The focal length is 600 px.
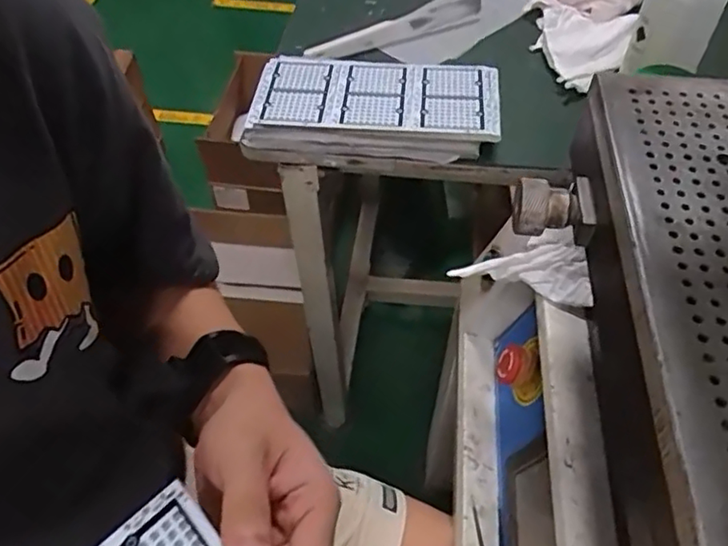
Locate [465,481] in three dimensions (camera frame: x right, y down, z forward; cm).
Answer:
(9.3, 19.0, 54.9)

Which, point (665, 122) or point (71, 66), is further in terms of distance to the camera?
point (665, 122)

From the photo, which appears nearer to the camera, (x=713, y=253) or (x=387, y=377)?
(x=713, y=253)

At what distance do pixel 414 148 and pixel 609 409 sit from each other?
314 millimetres

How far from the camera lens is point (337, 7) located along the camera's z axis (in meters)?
0.799

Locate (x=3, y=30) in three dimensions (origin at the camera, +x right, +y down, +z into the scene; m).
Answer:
(-0.143, -0.096, 0.239)

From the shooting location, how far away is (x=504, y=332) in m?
0.634

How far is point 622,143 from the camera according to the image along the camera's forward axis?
1.117 ft

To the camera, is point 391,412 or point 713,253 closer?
point 713,253

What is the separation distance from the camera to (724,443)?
0.228 metres

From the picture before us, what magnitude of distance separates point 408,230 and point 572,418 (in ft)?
3.731

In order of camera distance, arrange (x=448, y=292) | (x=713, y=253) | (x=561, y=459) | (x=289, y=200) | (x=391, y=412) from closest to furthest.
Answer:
(x=713, y=253)
(x=561, y=459)
(x=289, y=200)
(x=448, y=292)
(x=391, y=412)

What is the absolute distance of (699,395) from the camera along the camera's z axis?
9.50 inches

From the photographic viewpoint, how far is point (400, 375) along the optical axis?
1416 mm

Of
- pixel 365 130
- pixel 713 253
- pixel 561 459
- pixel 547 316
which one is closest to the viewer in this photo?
pixel 713 253

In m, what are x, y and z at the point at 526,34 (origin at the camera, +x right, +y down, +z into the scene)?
(0.209, -0.306, 0.774)

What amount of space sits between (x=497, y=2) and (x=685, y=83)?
1.699 ft

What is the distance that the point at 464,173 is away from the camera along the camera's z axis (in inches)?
24.99

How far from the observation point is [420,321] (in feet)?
4.527

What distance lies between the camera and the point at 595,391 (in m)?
0.448

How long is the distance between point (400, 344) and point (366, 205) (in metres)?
0.336

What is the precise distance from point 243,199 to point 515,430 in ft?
3.150

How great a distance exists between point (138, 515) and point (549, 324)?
1.092 feet
